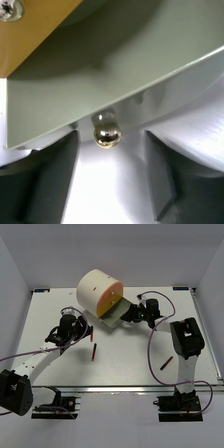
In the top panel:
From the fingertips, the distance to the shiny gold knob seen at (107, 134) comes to 0.2in.
